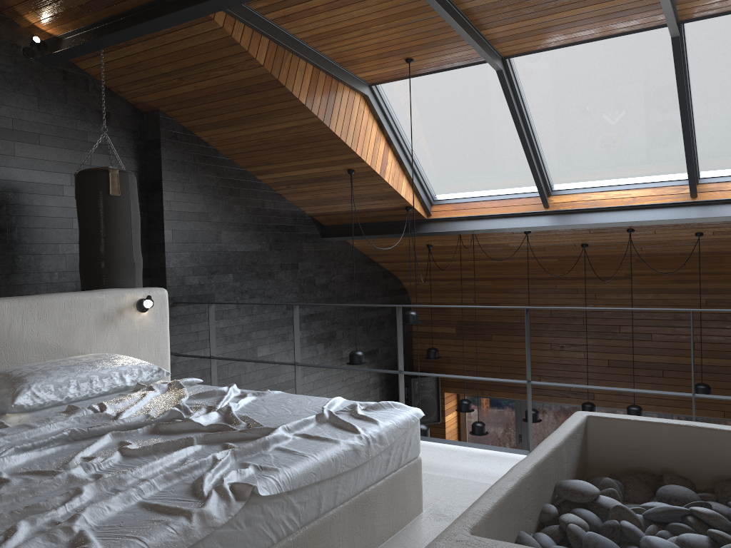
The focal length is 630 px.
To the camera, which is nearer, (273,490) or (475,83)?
(273,490)

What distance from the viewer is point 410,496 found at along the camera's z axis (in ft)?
8.19

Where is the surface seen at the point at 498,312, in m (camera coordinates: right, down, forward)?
(1.87, 0.56, 8.87)

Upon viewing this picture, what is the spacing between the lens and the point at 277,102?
517 centimetres

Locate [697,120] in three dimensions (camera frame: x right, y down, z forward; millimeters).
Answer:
(2751, -1257, 5241)

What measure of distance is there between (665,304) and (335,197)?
4.25m

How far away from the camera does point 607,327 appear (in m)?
8.11

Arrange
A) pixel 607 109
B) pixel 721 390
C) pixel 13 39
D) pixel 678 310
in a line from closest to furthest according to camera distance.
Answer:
pixel 678 310 < pixel 13 39 < pixel 607 109 < pixel 721 390

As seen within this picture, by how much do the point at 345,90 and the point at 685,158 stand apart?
304 centimetres

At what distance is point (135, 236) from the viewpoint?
4.60 m

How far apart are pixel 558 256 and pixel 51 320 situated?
5662mm

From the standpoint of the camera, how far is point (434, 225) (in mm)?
6944

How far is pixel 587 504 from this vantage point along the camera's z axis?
6.86 feet

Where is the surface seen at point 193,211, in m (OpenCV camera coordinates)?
(-1.61, -0.57, 5.93)

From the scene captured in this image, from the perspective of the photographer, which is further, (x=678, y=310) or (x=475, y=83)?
(x=475, y=83)

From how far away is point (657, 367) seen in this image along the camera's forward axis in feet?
25.7

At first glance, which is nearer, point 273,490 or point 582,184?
point 273,490

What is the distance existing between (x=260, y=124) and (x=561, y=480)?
166 inches

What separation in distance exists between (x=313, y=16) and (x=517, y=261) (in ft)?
13.9

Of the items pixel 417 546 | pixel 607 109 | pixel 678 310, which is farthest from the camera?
pixel 607 109

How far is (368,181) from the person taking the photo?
6.31m

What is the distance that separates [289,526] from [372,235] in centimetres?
555

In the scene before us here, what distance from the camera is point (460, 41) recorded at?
4.97 metres
